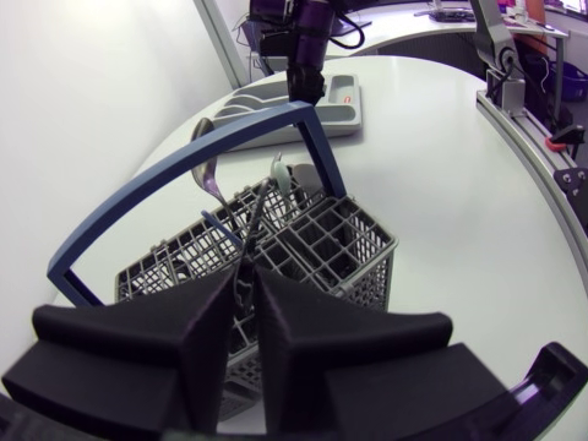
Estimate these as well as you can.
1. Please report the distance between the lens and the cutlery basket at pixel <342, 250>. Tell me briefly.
Depth: 192 mm.
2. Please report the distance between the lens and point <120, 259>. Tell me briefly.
Depth: 441 mm.
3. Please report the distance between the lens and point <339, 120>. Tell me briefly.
Depth: 549 mm.
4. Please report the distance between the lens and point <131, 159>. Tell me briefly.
Depth: 693 mm.
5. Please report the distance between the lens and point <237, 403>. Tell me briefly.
Depth: 209 mm.
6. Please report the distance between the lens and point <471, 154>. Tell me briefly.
Depth: 385 mm.
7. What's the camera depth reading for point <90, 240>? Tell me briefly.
Its depth is about 128 mm.
